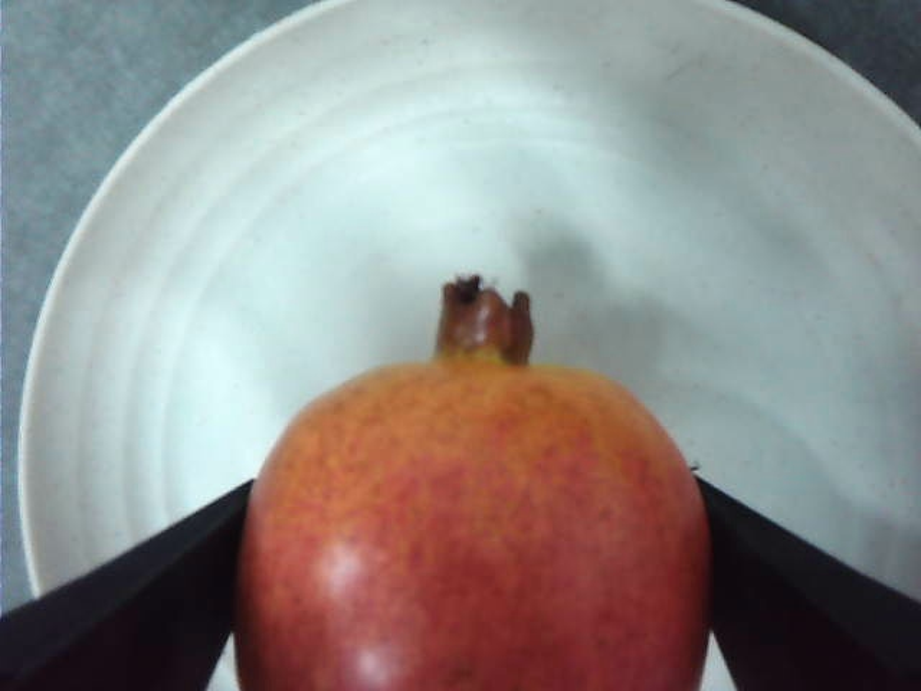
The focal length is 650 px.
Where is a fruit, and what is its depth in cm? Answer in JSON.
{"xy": [475, 518], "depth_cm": 8.0}
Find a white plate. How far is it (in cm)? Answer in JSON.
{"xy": [695, 187], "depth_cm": 13.8}
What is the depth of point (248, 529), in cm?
9.7
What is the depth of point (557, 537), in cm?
8.1
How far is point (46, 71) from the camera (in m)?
0.16
